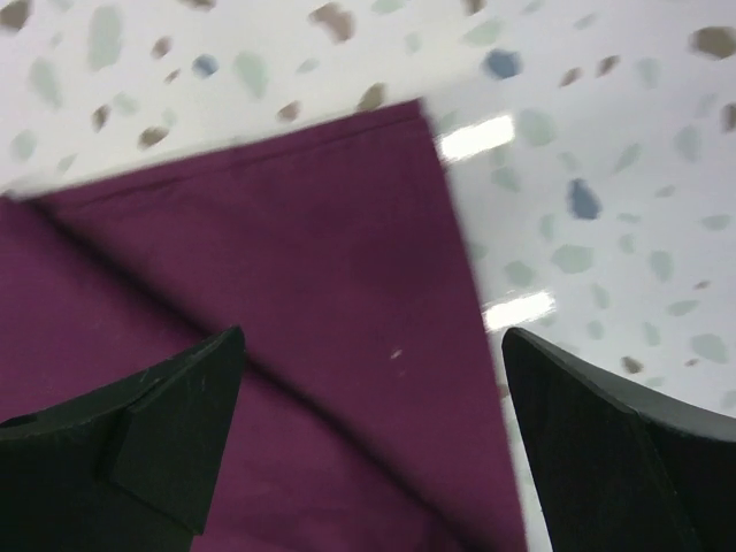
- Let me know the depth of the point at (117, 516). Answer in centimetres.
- Roughly 7.7 cm.
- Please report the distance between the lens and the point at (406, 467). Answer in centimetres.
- Roughly 25.0 cm.
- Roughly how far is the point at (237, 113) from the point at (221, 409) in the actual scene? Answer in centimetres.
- Roughly 14.0 cm.
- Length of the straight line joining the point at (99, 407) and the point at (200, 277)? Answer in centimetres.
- Roughly 15.2 cm.
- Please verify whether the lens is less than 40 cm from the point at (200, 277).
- Yes.
